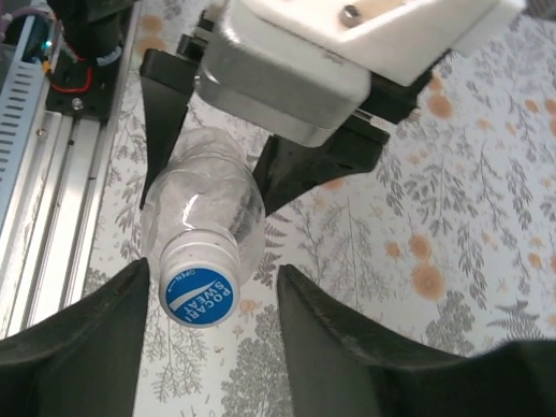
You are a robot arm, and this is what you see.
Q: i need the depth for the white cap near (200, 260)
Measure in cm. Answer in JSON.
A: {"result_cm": 14.8}
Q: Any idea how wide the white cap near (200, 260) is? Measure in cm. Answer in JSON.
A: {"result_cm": 2.8}
